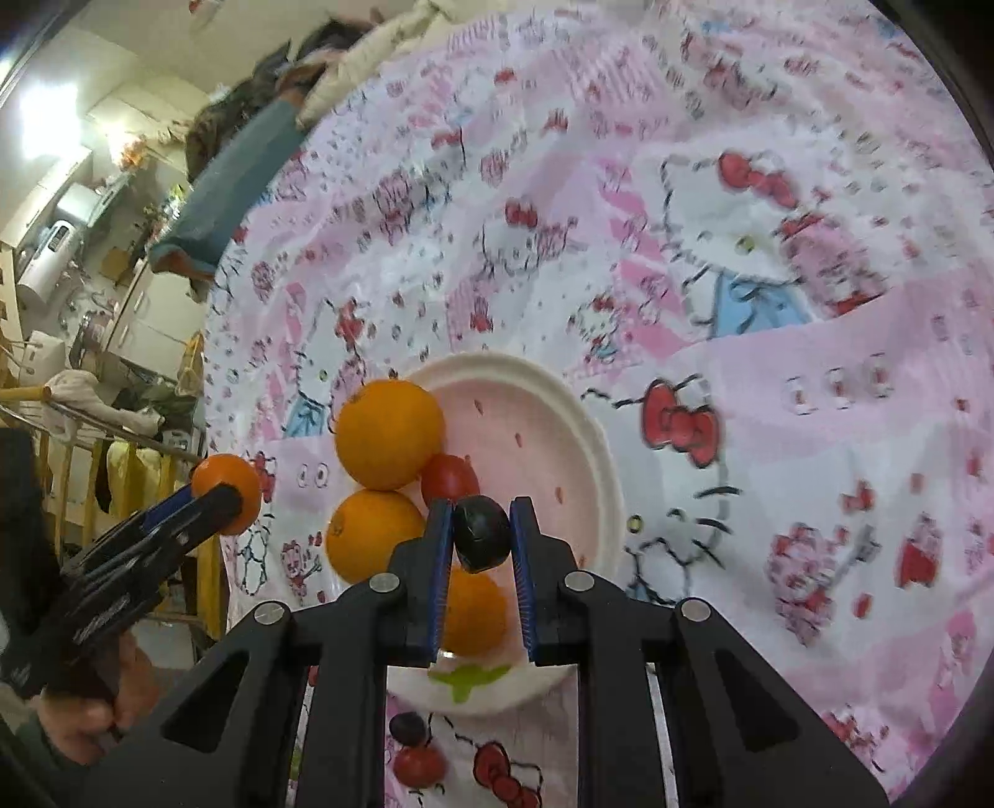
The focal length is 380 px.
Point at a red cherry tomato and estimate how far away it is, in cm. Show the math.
Position in the image: (448, 477)
Endpoints: (420, 484), (473, 471)
Size in pixels = √((473 − 420)² + (484 − 471)²) = 55 px
Actual size ≈ 3.0 cm
Distance = focal length × actual size / size in pixels = 380 × 3.0 / 55 = 20.7 cm
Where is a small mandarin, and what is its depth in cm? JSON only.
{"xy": [474, 611], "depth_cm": 15.9}
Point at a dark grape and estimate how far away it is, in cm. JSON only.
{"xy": [479, 534], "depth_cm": 11.3}
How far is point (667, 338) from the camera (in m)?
0.17
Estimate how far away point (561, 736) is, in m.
0.13
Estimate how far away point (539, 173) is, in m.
0.23
